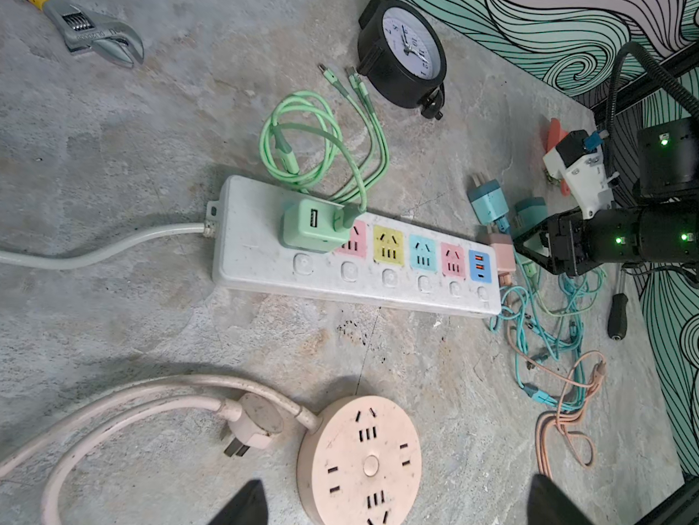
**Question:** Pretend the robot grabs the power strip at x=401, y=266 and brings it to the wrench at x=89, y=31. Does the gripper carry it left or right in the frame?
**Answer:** Left

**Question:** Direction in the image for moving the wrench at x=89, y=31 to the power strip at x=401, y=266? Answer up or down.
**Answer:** Down

